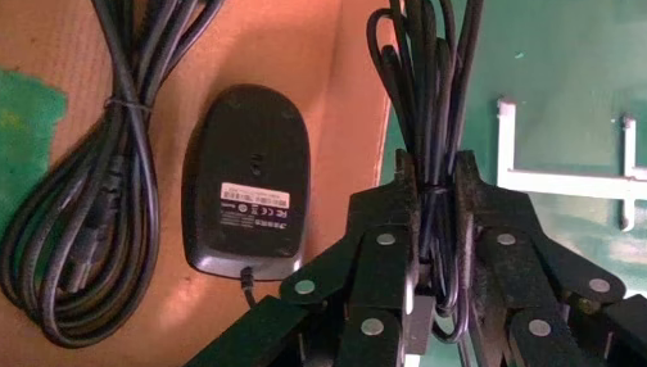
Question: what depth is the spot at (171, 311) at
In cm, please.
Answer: Roughly 30 cm.

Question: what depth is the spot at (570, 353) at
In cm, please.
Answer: Roughly 8 cm.

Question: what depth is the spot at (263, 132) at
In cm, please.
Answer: Roughly 30 cm.

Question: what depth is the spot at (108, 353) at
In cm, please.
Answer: Roughly 28 cm.

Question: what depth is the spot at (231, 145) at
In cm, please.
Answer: Roughly 29 cm.

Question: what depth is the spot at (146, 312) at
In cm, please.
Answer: Roughly 29 cm.

